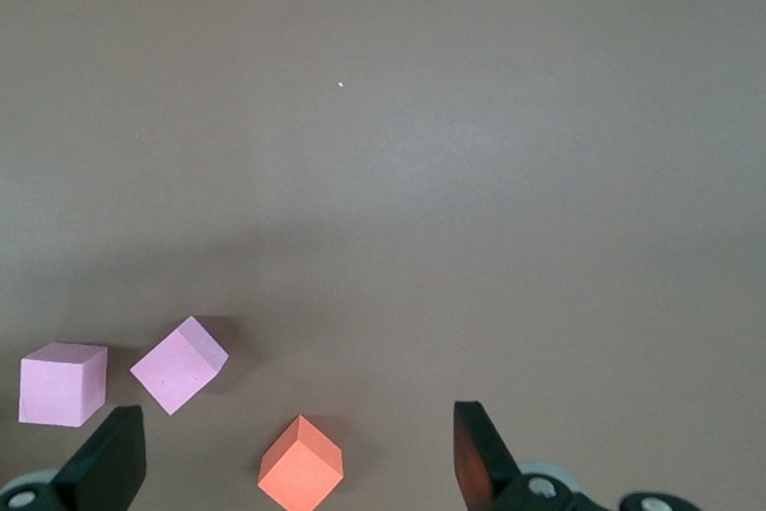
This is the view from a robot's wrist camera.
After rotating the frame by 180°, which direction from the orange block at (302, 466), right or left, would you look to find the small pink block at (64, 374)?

right

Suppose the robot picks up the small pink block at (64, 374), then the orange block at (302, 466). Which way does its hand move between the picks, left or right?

right

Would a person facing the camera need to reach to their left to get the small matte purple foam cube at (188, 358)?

no

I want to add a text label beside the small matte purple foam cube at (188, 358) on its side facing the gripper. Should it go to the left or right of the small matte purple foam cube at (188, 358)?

right

